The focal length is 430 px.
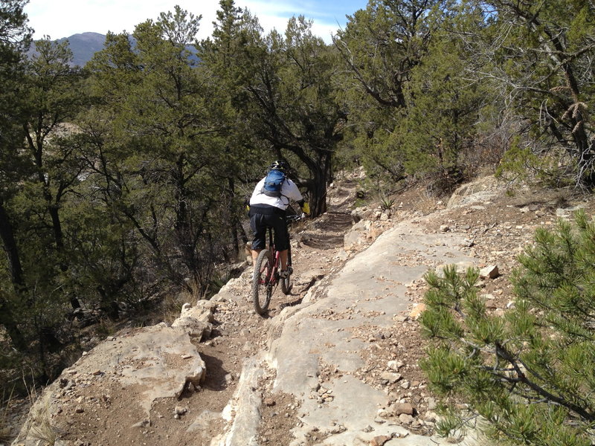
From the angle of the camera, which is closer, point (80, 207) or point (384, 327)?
point (384, 327)

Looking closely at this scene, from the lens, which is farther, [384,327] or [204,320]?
[204,320]

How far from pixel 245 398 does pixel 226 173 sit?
31.9 feet

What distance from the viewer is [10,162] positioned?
439 inches

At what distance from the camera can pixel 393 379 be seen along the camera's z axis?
3.41m

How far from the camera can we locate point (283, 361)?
402 centimetres

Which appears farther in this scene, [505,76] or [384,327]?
[505,76]

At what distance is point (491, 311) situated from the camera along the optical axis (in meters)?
4.04

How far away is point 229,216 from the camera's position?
1251 centimetres

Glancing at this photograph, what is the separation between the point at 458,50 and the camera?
9.35 m

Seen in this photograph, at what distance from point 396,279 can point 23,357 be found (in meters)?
9.82

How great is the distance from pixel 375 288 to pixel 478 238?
7.04ft

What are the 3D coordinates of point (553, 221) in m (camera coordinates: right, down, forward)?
(3.66, -0.03, 6.18)

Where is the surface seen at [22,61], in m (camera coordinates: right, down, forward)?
(-8.07, -4.75, 12.69)

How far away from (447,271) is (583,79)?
5.66 metres

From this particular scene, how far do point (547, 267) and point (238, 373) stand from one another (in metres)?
3.34

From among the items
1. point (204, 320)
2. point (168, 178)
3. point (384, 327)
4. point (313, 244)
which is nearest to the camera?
point (384, 327)

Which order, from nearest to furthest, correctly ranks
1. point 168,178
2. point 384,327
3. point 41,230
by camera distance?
1. point 384,327
2. point 168,178
3. point 41,230

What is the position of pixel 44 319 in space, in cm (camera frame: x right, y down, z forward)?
(-684, 260, 1166)

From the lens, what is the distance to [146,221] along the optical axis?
45.2 ft

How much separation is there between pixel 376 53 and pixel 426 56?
6.54 ft

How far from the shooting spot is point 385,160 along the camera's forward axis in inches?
498

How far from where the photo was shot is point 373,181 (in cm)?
1352
